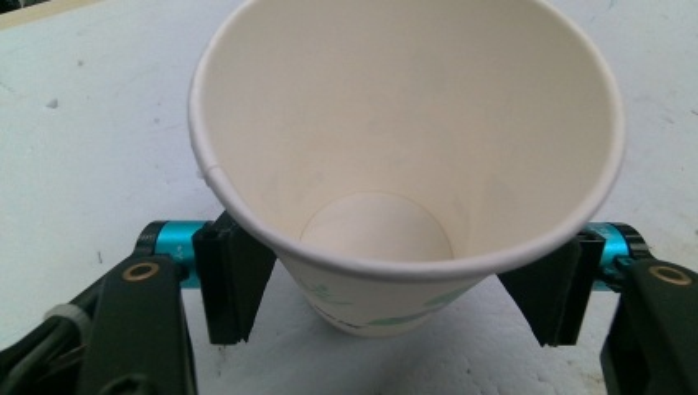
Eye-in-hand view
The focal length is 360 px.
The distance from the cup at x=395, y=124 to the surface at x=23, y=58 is 0.232m.
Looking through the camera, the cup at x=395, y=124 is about 0.096m away.
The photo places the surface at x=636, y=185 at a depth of 0.143m.
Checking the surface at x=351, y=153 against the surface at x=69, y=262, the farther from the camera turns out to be the surface at x=69, y=262.
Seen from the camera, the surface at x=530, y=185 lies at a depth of 0.067m.
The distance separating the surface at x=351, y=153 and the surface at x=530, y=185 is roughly 0.052m.
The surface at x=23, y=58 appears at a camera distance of 0.202m.
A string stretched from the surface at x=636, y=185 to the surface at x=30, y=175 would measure 0.255m.
